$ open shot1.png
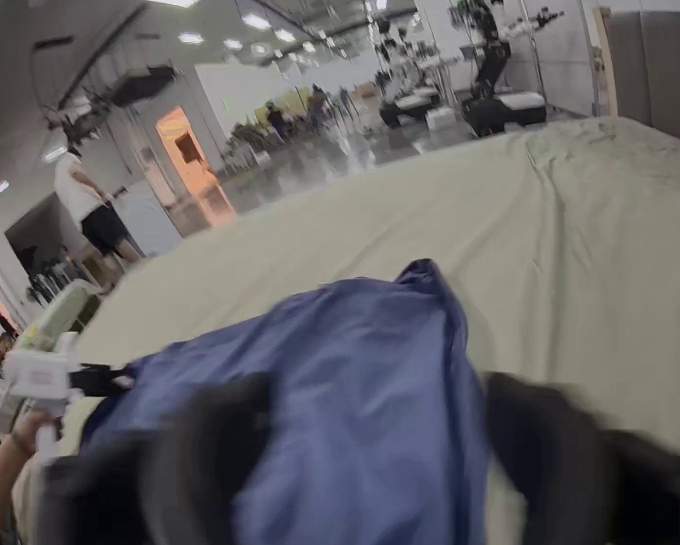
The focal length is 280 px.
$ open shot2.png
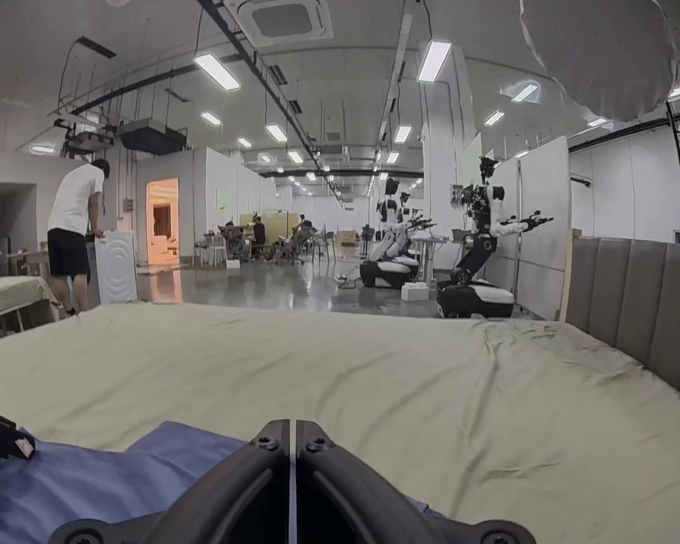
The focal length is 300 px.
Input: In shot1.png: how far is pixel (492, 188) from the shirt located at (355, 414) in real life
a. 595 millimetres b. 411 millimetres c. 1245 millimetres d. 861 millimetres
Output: b.
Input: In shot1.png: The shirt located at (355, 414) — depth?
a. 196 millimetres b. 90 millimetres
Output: a.
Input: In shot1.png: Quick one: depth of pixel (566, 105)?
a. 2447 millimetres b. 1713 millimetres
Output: b.
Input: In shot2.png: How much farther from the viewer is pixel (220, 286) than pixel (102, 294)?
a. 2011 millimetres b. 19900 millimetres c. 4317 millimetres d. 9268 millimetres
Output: a.
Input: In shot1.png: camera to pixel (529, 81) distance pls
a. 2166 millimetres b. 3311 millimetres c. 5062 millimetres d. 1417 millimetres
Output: a.
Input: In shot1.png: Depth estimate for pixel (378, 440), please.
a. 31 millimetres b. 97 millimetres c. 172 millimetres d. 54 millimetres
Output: c.
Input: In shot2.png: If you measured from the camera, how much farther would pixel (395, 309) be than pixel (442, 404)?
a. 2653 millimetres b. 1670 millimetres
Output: a.
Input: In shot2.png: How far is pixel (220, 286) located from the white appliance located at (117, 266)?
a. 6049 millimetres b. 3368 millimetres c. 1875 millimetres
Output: c.
